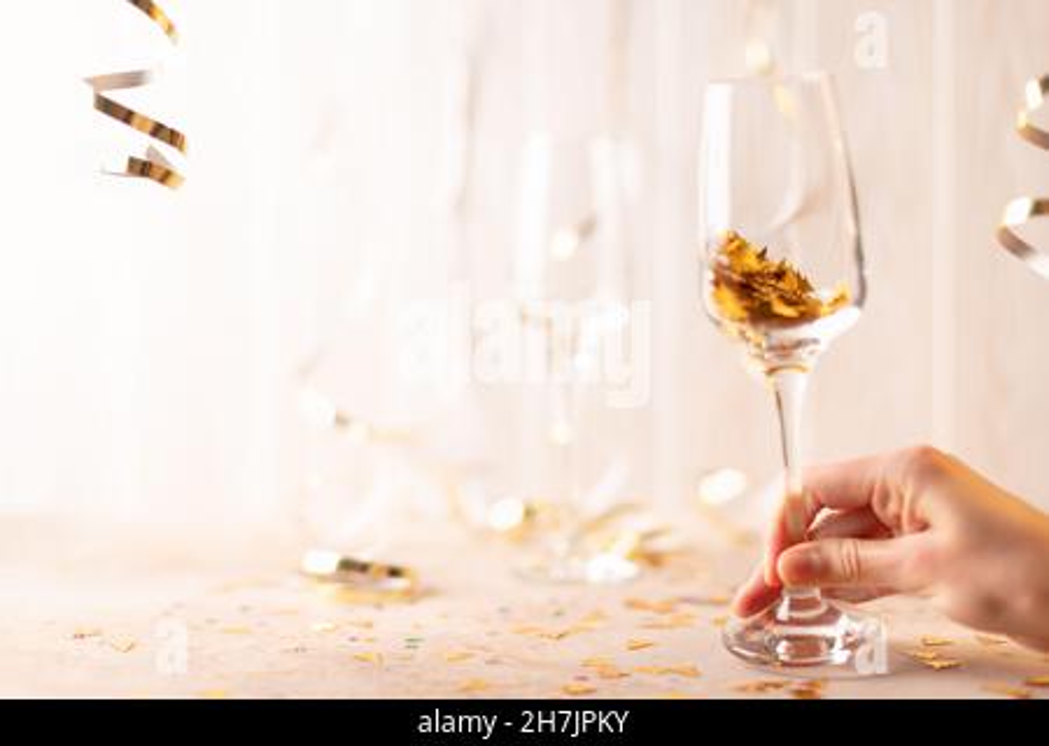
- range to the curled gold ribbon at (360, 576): 103.0 cm
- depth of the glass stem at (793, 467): 87.0 cm
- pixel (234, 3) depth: 121.6 cm
